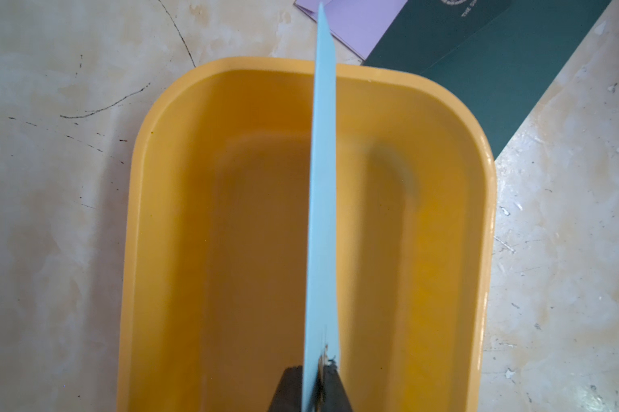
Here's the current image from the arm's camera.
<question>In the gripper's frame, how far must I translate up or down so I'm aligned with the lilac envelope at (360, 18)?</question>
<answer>Up 12.6 cm.</answer>
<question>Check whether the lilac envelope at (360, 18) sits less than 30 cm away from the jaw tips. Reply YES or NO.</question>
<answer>YES.</answer>
